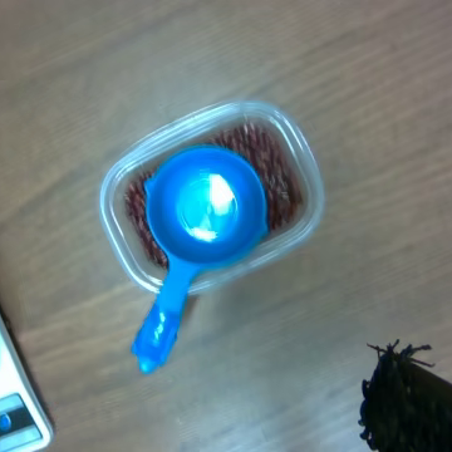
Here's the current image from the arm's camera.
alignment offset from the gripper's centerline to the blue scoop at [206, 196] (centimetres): right by 2.3 / down by 4.3
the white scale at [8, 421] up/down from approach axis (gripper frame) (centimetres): down by 26.1
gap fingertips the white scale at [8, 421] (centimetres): 36.7
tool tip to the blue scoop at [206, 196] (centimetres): 23.6
